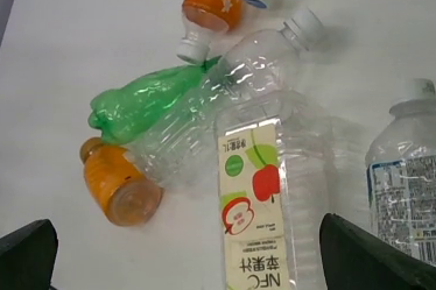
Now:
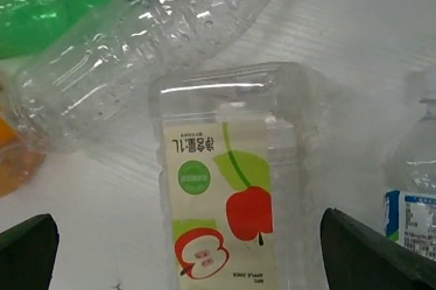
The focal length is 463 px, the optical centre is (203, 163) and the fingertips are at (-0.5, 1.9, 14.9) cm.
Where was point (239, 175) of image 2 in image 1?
[260, 159]
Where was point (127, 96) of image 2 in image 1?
[205, 136]
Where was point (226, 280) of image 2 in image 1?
[252, 232]
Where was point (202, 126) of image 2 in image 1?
[239, 133]
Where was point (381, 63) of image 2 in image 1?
[377, 103]
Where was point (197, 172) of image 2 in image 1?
[236, 162]
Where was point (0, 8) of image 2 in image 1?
[142, 98]
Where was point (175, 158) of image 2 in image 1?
[223, 156]
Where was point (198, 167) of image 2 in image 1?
[236, 158]
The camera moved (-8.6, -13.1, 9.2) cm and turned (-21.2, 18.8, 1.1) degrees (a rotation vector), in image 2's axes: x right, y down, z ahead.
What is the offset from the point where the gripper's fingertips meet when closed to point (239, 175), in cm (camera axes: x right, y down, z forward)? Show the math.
In image 1: (260, 159)
Lens distortion: small
Corrected for the turn = (260, 159) rotated by (21.2, -18.8, -1.1) degrees = (101, -24)
Shift in y = -24 − 175 = -199 px
Pixels from centre = -24 − 163 = -187 px
Depth = (focal length × move down − pixels from centre × move ahead) / shift = (463 × (-13.1) − (-187) × 9.2) / (-199) = (-6065.3 − (-1720.4)) / (-199) = -4344.9 / (-199) = 21.8 cm
Right of the camera = (x − centre x) × depth / focal length = (239 − 203) × 21.8 / 463 = 1.7 cm
Down from the camera = (y − centre y) × depth / focal length = (175 − 163) × 21.8 / 463 = 0.6 cm
From the fingertips = (right, down, depth) − fingertips = (1.7, 0.6, 21.8) − (-0.5, 1.9, 14.9) = (2.2, -1.3, 6.9) cm
Would the fingertips close on that exact spot? no
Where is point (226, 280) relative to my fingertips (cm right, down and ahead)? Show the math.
In image 1: (252, 232)
Lens distortion: small
Corrected for the turn = (252, 232) rotated by (21.2, -18.8, -1.1) degrees = (96, 57)
Shift in y = 57 − 280 = -223 px
Pixels from centre = 57 − 163 = -106 px
Depth = (focal length × move down − pixels from centre × move ahead) / shift = (463 × (-13.1) − (-106) × 9.2) / (-223) = (-6065.3 − (-975.2)) / (-223) = -5090.1 / (-223) = 22.8 cm
Right of the camera = (x − centre x) × depth / focal length = (226 − 203) × 22.8 / 463 = 1.1 cm
Down from the camera = (y − centre y) × depth / focal length = (280 − 163) × 22.8 / 463 = 5.8 cm
From the fingertips = (right, down, depth) − fingertips = (1.1, 5.8, 22.8) − (-0.5, 1.9, 14.9) = (1.6, 3.9, 7.9) cm
Would the fingertips close on that exact spot? no
